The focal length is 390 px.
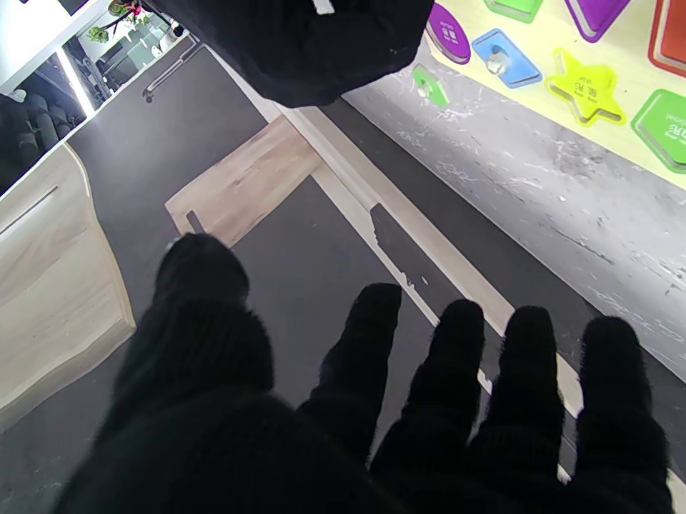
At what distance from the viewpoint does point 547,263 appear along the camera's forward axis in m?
0.49

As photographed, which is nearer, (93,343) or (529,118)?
(529,118)

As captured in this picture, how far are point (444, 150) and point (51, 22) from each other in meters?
2.22

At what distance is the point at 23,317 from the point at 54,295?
0.316 ft

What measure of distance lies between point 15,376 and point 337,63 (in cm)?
103.9

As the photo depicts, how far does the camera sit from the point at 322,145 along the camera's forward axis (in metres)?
0.74

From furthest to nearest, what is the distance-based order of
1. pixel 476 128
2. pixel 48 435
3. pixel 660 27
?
pixel 48 435
pixel 476 128
pixel 660 27

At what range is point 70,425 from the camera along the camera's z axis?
2.557 ft

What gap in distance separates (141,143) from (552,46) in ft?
3.22

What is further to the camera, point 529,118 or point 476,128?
point 476,128

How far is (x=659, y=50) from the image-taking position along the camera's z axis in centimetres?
14.2

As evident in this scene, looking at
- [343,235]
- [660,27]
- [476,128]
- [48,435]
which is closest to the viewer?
[660,27]

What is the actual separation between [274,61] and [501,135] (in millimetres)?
229

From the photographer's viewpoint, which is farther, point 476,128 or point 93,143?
point 93,143

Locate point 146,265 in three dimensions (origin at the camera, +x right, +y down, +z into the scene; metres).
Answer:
(-0.396, 0.017, 0.829)

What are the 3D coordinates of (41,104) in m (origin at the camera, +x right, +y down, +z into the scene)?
(-1.625, -0.826, 2.226)

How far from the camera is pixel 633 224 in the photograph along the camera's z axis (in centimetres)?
25.4

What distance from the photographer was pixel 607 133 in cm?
20.2

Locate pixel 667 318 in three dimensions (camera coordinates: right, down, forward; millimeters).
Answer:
(285, 54, 317)

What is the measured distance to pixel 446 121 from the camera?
0.41 meters

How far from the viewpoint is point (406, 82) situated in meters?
0.42

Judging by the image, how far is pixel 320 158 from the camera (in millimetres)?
738

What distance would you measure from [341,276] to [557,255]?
1.086 feet
